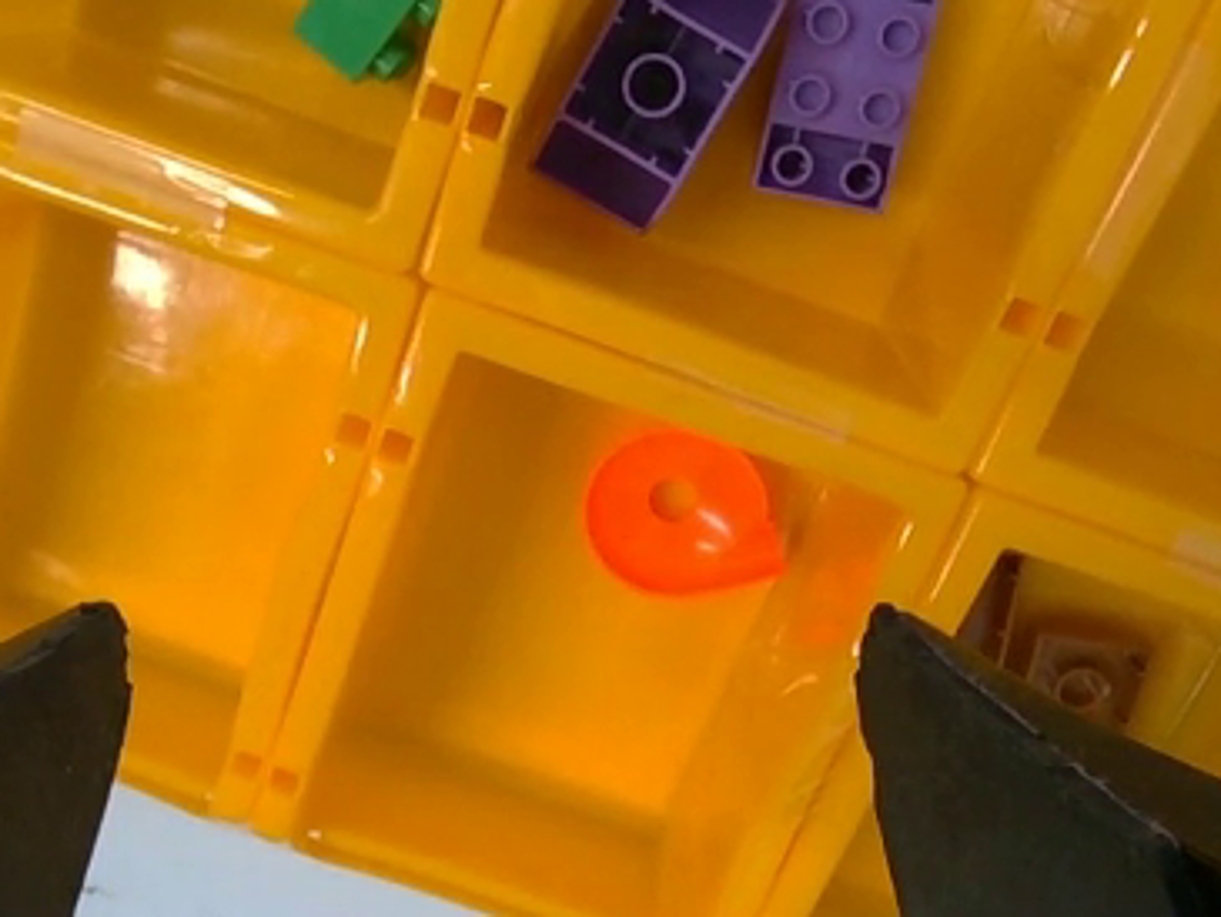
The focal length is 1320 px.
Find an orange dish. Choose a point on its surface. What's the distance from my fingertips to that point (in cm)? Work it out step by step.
Where the fingertips would meet: pixel (487, 639), depth ~ 14.9 cm
Orange dish: pixel (684, 520), depth ~ 34.1 cm
Ahead = object depth - fingertip depth = 34.1 - 14.9 = 19.2 cm
Right of the fingertips ~ 4.4 cm
Down from the fingertips ~ -0.7 cm
Distance = sqrt(ahead**2 + right**2 + down**2) = sqrt(19.2**2 + 4.4**2 + (-0.7)**2) = 19.7 cm
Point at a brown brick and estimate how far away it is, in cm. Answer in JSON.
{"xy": [1078, 671], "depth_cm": 34.8}
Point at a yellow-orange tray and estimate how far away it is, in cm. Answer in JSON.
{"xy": [413, 349], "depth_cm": 26.9}
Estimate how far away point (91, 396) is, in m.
0.359
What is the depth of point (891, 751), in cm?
13.4
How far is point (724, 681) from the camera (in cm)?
37.2
